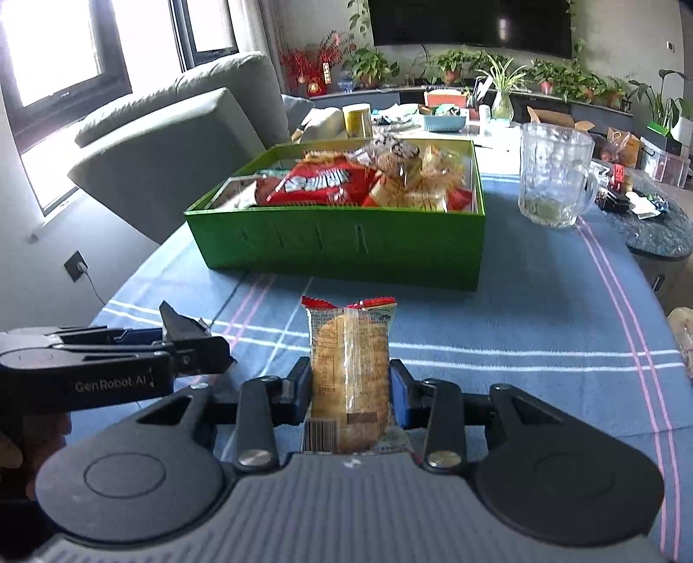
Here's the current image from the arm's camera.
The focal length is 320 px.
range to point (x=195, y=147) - 526 millimeters.
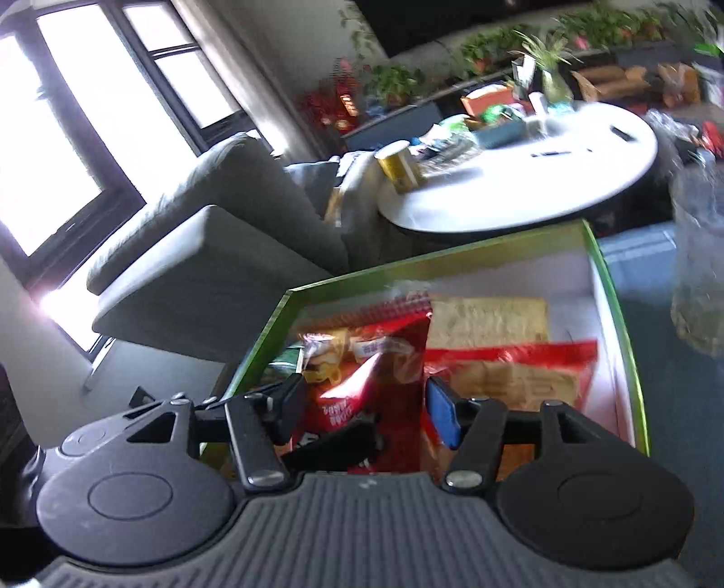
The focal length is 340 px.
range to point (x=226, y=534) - 40 millimeters.
